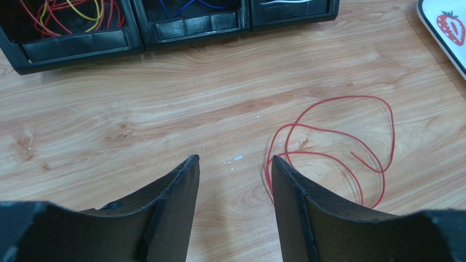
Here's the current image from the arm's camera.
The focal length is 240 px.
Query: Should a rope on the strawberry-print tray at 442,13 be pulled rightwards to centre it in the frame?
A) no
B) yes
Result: A
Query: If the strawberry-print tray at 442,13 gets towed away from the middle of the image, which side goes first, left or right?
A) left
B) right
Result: B
